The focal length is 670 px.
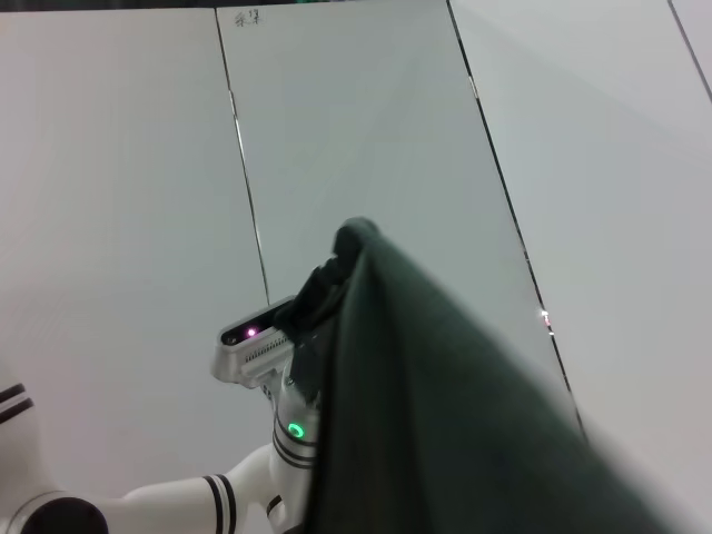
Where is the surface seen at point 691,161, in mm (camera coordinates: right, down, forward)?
(346, -113, 718)

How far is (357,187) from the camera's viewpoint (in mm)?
981

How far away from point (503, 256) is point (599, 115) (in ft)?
0.793

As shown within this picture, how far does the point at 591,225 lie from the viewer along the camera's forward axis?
2.848 ft

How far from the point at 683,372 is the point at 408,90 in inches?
22.54

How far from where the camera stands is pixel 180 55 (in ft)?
3.309

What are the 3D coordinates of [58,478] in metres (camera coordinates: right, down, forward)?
(-0.349, 0.240, 0.779)

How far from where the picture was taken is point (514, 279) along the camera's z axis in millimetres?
971

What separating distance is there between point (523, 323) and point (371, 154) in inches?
13.08

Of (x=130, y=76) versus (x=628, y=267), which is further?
(x=130, y=76)

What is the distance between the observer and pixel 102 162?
925 mm

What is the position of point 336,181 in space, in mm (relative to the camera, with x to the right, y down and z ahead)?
(-39, -127, 979)

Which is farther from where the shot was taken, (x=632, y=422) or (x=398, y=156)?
(x=398, y=156)

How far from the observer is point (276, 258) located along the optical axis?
3.019 feet

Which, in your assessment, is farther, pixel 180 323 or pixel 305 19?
pixel 305 19

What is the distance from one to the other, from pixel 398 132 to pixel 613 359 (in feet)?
1.474

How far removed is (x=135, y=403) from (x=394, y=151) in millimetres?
507

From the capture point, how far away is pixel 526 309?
3.141 ft

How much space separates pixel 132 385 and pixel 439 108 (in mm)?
608

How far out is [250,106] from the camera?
3.276 feet

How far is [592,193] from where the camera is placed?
0.860 metres
